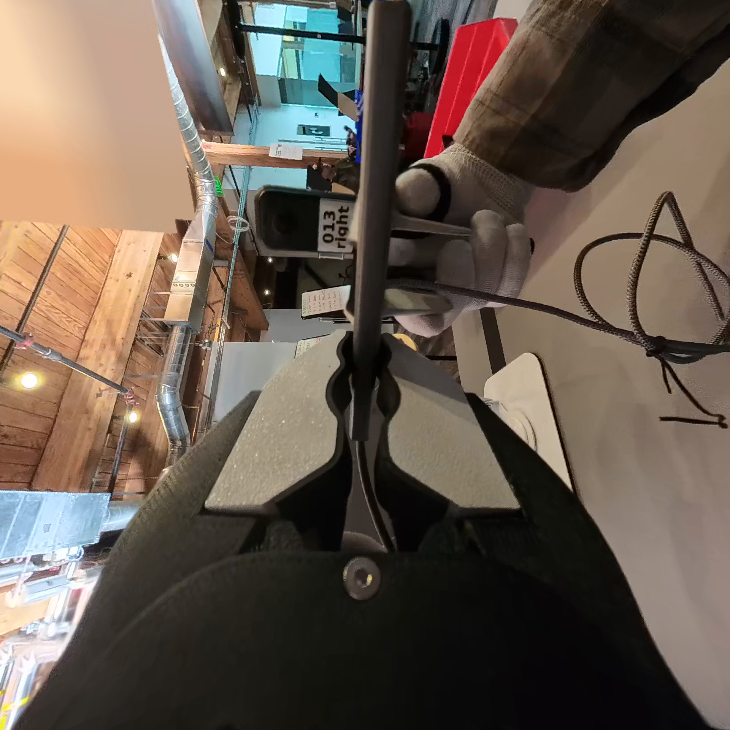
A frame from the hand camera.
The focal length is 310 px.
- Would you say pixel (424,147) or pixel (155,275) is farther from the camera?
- pixel (155,275)
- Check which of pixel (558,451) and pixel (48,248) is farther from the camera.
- pixel (48,248)
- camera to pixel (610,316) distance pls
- 0.31 m
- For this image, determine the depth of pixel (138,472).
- 3.62 m
